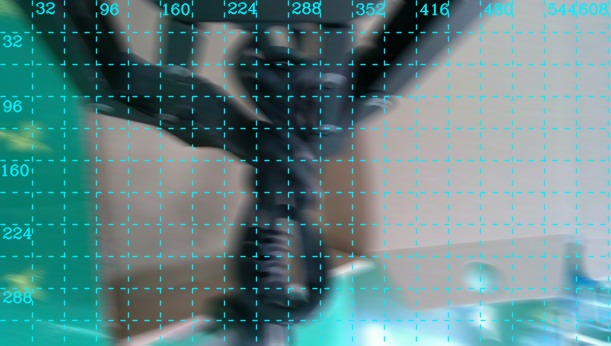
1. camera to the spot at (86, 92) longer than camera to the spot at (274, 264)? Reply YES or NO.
NO.
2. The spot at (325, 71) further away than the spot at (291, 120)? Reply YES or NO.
NO.
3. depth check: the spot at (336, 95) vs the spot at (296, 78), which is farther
The spot at (296, 78).
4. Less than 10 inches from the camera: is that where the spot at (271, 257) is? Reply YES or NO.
YES.
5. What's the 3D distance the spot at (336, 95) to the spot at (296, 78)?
1.6 inches.
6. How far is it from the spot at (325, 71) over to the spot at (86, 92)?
3.1 inches.
